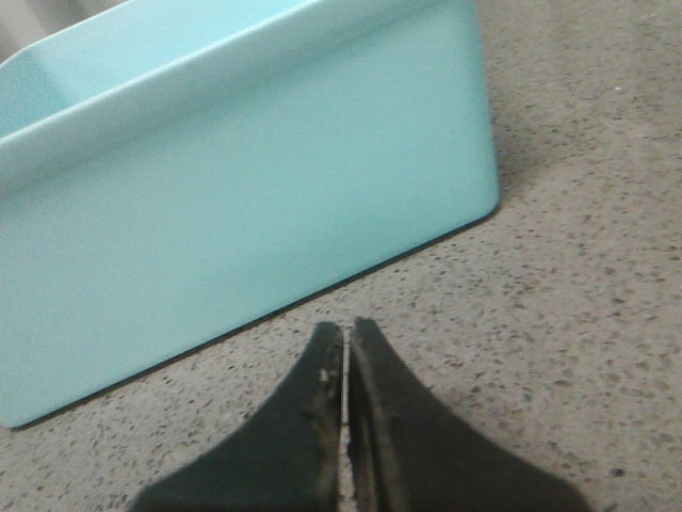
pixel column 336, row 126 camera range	167 millimeters
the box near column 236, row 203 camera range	174 millimeters
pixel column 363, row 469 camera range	84 millimeters
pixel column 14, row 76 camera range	360 millimeters
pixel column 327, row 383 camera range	84 millimeters
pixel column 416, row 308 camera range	190 millimeters
